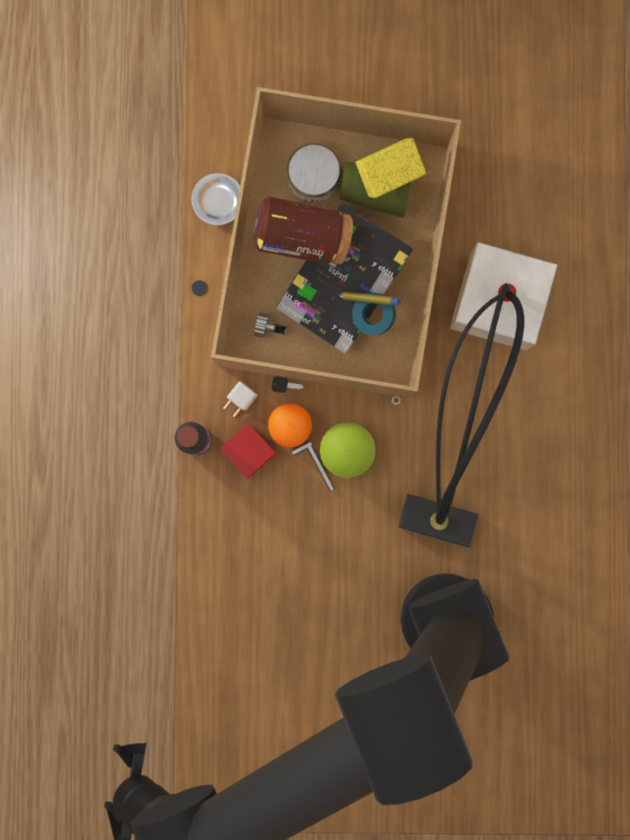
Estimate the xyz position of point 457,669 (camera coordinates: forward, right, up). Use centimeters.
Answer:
(127.7, 16.3, -28.5)

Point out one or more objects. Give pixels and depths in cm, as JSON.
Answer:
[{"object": "can", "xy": [313, 172], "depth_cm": 169.9}, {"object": "key", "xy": [283, 385], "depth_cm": 171.5}]

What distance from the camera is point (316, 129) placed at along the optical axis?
173.9cm

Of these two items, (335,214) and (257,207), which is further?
(257,207)

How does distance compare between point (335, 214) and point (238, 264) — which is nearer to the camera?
point (335, 214)

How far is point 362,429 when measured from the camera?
1.658 meters

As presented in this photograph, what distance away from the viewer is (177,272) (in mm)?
2339

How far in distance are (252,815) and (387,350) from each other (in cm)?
76.3

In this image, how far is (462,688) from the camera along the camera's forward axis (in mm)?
1276

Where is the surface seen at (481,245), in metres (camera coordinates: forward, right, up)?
(1.653, 0.247, 0.258)

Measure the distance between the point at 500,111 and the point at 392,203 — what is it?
0.247 metres

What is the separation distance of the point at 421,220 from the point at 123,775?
129.6 cm

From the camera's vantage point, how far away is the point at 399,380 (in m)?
1.716

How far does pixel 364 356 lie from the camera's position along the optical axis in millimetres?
1718

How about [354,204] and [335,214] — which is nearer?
[335,214]

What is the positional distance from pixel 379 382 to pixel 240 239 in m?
0.317

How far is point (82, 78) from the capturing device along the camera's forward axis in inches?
93.00

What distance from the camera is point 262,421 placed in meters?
1.715
